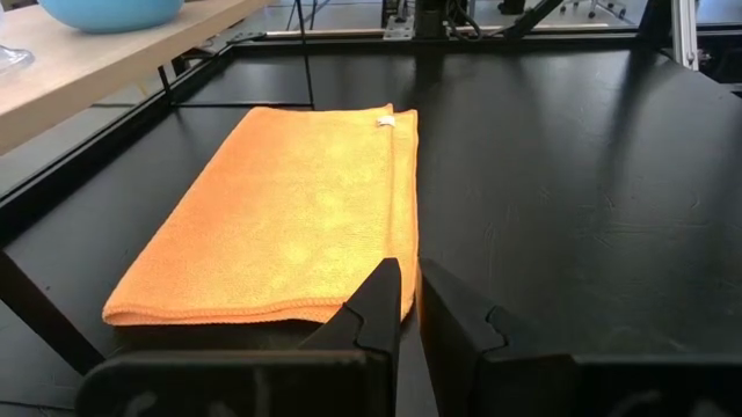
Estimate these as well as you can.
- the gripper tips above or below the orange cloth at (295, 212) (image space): below
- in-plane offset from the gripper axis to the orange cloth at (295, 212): left: 7.5 centimeters; down: 4.8 centimeters
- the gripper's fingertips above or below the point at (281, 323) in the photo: above
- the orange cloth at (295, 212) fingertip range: 20.9 centimeters
